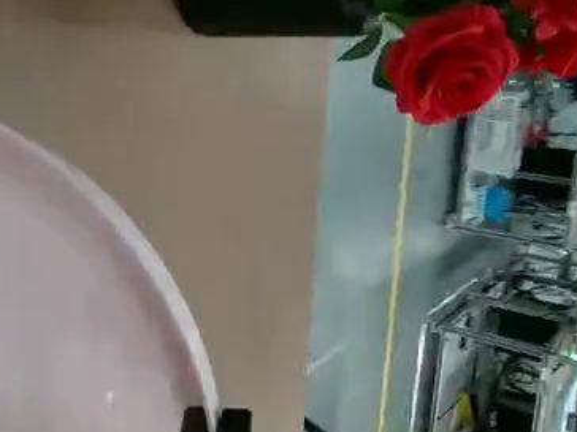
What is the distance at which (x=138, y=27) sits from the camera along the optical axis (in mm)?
567

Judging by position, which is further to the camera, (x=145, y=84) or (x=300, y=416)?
(x=300, y=416)

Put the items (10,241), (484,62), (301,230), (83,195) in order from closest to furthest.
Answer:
(83,195), (10,241), (484,62), (301,230)

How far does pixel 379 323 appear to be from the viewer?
317.4 centimetres

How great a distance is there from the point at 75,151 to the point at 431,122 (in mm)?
302

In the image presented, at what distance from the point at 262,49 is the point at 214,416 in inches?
25.32

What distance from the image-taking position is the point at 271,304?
0.839 m

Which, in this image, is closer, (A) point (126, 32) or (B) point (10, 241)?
(B) point (10, 241)

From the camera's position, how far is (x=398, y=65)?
452mm

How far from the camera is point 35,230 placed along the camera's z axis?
0.522 feet

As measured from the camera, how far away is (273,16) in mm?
558

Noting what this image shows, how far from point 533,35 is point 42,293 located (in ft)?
1.444

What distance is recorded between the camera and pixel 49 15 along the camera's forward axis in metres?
0.489

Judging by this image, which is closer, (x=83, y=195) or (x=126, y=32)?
(x=83, y=195)

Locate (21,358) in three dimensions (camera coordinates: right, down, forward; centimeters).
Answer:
(-7.8, 4.2, 17.5)

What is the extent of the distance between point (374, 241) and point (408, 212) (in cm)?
37.1

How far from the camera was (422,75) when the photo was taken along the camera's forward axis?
44.9 centimetres

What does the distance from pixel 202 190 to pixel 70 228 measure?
0.528 meters

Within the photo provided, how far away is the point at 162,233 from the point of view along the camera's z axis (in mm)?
640

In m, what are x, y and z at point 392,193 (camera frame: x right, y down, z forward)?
(0.506, -0.109, 3.053)

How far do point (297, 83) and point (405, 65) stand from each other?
0.369 metres

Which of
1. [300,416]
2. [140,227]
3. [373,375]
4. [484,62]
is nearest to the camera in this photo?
[484,62]

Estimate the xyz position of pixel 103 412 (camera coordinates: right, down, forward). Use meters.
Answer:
(-0.052, 0.055, 0.170)
